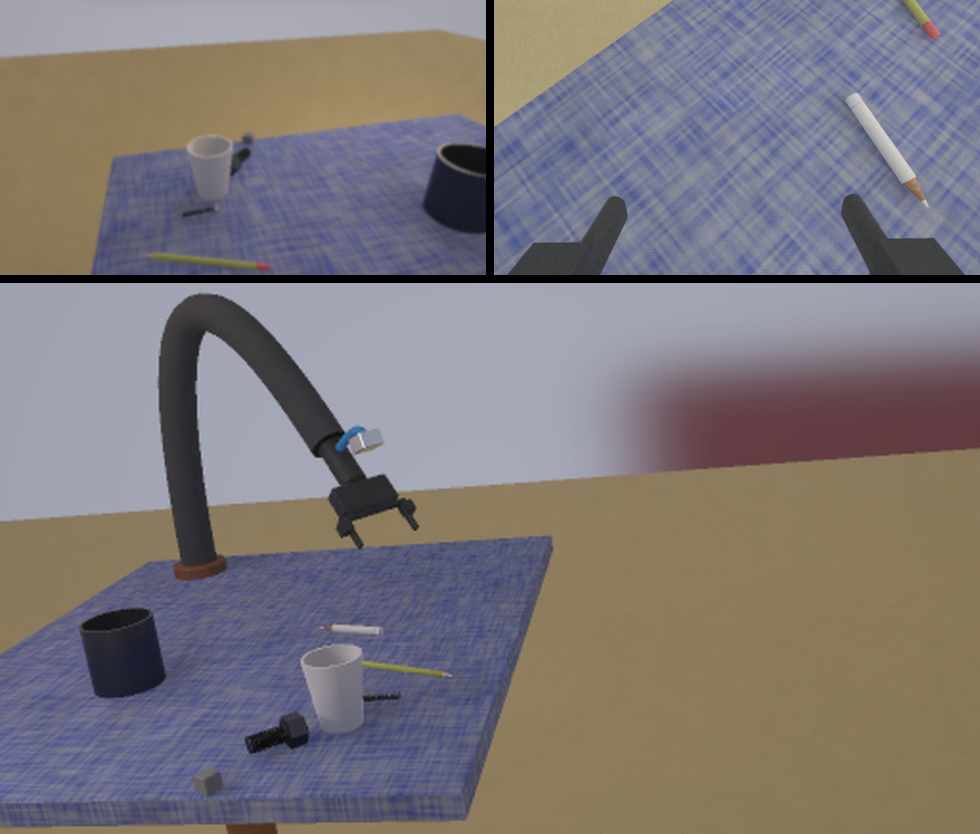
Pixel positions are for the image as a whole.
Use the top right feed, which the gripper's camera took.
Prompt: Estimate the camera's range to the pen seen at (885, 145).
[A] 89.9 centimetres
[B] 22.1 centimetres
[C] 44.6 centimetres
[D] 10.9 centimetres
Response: [B] 22.1 centimetres

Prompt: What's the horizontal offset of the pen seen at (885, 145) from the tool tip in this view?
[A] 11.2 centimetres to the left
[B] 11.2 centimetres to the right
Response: [B] 11.2 centimetres to the right

